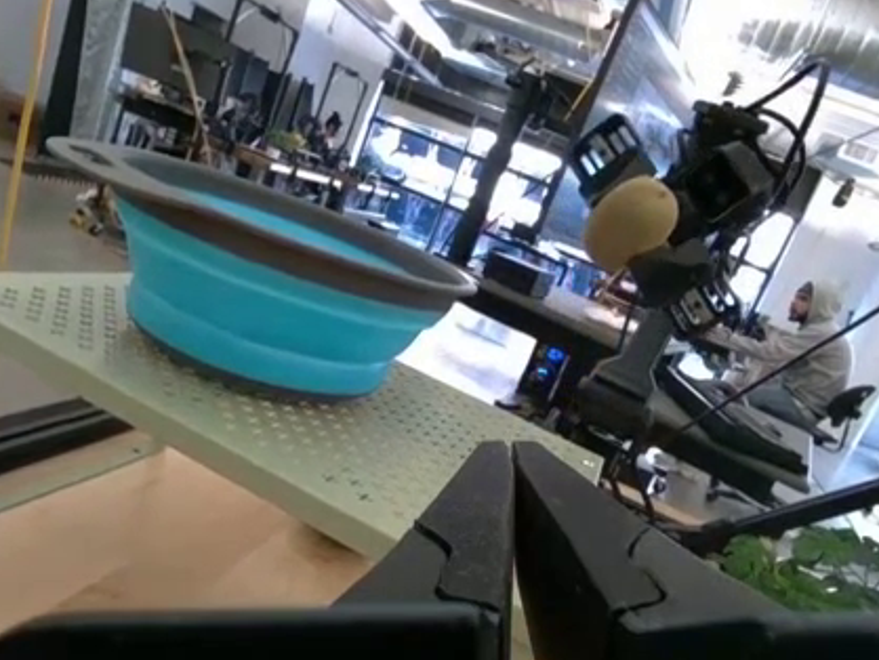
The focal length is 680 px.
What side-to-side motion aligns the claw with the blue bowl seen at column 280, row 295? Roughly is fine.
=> With respect to the gripper tips, the lateral displacement of the blue bowl seen at column 280, row 295 is 8 cm to the left.
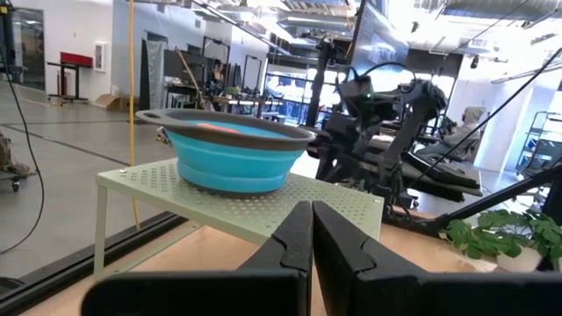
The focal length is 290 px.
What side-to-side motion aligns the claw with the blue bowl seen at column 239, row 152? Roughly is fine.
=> With respect to the gripper tips, the lateral displacement of the blue bowl seen at column 239, row 152 is 6 cm to the left.
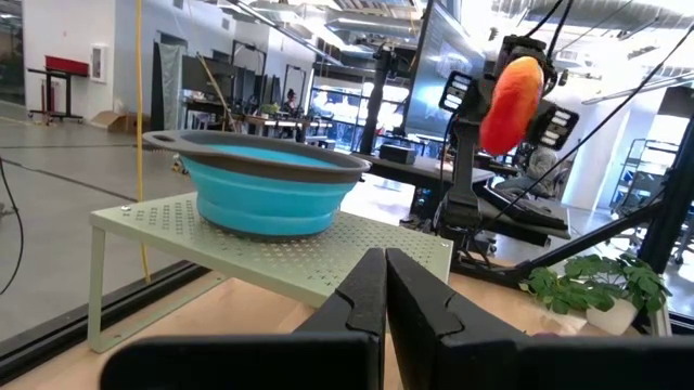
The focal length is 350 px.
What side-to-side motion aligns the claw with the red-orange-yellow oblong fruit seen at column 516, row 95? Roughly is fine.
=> With respect to the gripper tips, the lateral displacement of the red-orange-yellow oblong fruit seen at column 516, row 95 is 18 cm to the right.
